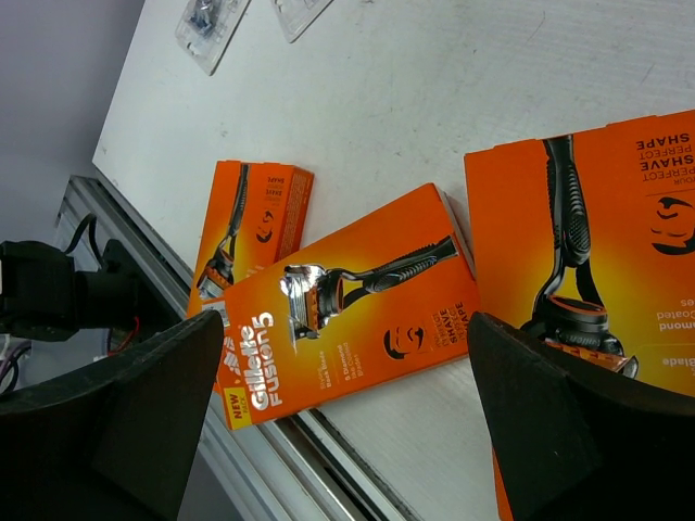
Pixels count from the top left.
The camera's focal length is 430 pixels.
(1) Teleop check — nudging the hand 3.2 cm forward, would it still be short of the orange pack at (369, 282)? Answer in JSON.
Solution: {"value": true}
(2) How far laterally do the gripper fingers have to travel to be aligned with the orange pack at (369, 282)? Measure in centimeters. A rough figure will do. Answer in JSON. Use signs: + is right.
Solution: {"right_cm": 2}
